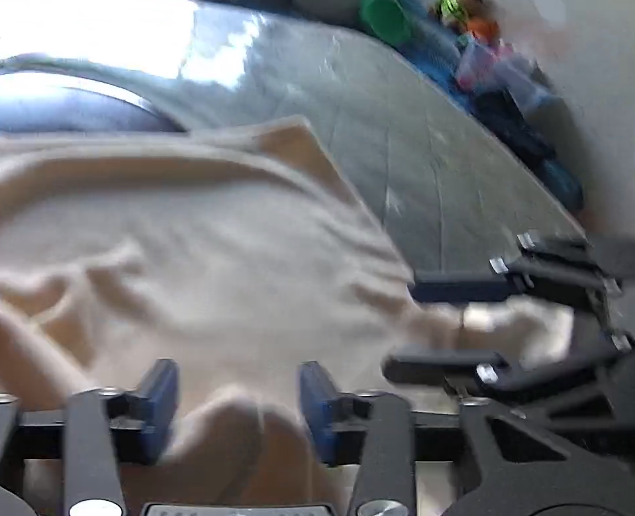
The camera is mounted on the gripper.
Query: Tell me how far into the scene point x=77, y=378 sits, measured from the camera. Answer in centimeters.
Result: Somewhere near 14.7 centimeters.
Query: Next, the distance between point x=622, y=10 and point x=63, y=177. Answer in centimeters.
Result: approx 237.8 centimeters
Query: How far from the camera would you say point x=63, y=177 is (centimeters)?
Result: 23.7 centimeters.
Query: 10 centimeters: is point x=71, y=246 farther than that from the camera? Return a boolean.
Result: true
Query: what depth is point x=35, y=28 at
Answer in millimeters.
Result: Estimated at 345 millimeters.
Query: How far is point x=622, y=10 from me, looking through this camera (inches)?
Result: Its depth is about 66.8 inches.
